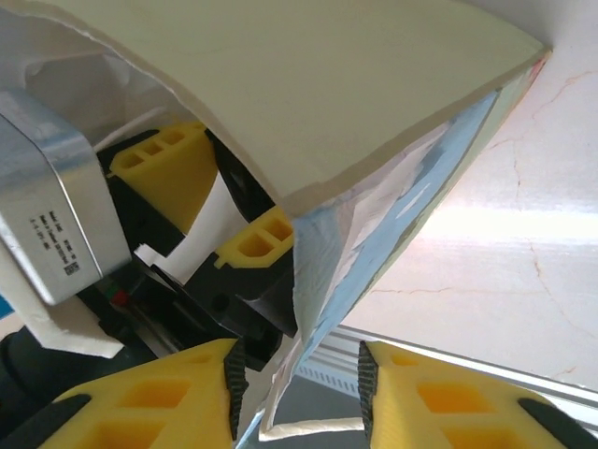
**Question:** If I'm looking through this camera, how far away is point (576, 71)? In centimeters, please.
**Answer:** about 23 centimeters

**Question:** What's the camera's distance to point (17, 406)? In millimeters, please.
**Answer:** about 119 millimeters

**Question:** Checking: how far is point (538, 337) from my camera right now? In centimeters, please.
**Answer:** about 33 centimeters

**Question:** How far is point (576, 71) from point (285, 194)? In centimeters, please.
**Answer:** about 25 centimeters

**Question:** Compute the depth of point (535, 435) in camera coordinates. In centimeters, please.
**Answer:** about 5 centimeters

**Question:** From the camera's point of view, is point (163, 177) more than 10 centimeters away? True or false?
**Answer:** true

